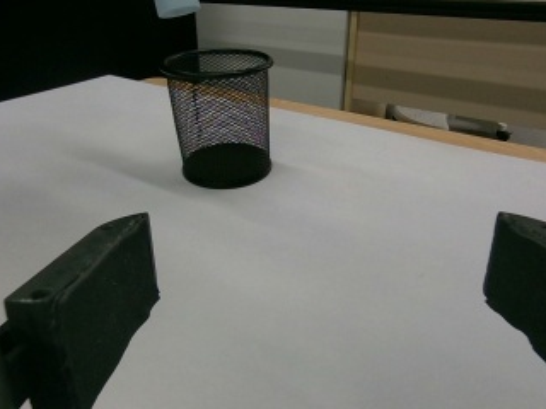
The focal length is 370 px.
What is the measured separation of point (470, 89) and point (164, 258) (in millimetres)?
1363

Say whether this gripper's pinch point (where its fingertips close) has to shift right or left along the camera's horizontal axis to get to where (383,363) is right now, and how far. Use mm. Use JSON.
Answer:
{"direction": "right", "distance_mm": 39}

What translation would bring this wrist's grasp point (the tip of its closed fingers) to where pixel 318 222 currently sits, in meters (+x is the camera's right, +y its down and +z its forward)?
(0.020, 0.007, 0.162)

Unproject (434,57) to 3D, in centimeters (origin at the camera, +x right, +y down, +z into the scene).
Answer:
(57.4, -52.5, 128.9)

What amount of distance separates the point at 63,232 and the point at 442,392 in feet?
0.84

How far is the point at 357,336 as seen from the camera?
0.19 m

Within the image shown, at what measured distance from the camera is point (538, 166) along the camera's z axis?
343mm

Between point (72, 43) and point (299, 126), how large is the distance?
0.93 metres

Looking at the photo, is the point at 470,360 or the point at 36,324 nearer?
the point at 36,324

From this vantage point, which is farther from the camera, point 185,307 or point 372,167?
point 372,167

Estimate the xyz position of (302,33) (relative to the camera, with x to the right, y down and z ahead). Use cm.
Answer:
(12.1, -68.6, 147.4)

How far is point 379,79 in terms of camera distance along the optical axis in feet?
4.71

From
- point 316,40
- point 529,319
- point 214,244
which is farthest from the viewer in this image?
point 316,40

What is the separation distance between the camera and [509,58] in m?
1.17

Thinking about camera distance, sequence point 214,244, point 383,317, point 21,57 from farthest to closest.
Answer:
point 21,57
point 214,244
point 383,317

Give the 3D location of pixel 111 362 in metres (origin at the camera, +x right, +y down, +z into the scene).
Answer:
(-0.031, 0.031, 0.073)

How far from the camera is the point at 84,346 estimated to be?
6.5 cm

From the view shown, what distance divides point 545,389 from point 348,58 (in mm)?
1444

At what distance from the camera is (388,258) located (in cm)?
23.9

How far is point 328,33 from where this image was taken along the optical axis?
1.42 m

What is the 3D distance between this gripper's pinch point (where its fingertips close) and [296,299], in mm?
110

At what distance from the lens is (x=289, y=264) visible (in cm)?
23.6

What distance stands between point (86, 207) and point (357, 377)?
23.9 centimetres

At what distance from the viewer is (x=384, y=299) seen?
209 millimetres

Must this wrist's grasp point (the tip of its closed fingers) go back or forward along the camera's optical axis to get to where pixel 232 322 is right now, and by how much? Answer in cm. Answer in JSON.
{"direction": "forward", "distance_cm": 8.6}

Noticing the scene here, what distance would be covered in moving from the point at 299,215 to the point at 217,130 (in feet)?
0.30

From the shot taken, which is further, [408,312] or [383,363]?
[408,312]
